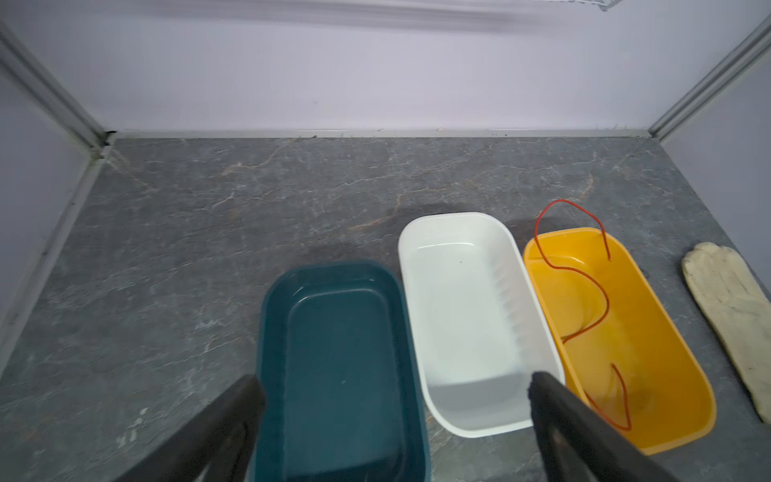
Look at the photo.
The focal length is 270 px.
Q1. For the white tray at x=480, y=328, what's the left/right correction for the gripper?
A: 13.0 cm to the left
B: 13.0 cm to the right
A1. B: 13.0 cm to the right

Q2. How should the TCP move, along its own three axes, to reach the blue tray at x=343, y=422?
A: 5.2 cm to the left, 23.3 cm down, 13.0 cm forward
B: 5.2 cm to the right, 23.3 cm down, 13.0 cm forward
C: 5.2 cm to the left, 23.3 cm up, 13.0 cm forward
D: 5.2 cm to the right, 23.3 cm up, 13.0 cm forward
A2. A: 5.2 cm to the left, 23.3 cm down, 13.0 cm forward

Q3. How far does the camera sit from the white tray at x=480, y=328?
A: 38.0 cm
B: 139.5 cm
C: 90.4 cm
D: 58.6 cm
A3. A: 38.0 cm

